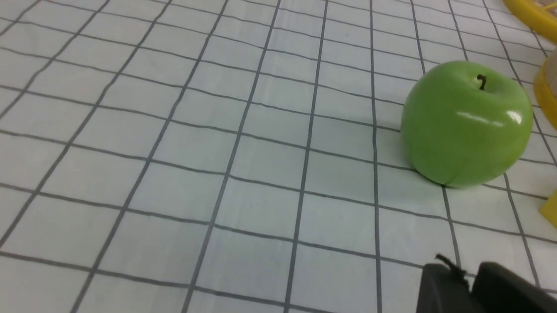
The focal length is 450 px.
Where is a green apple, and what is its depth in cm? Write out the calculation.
Pixel: (466, 117)
Edge pixels: (407, 97), (520, 154)
Apparent span = √((520 − 407)² + (154 − 97)²) = 127 px
Real span ≈ 7.6 cm
Distance from the camera = focal length × real span / apparent span = 450 × 7.6 / 127 = 26.9 cm
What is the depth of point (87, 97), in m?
0.298
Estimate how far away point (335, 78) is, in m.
0.370
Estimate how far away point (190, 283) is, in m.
0.221
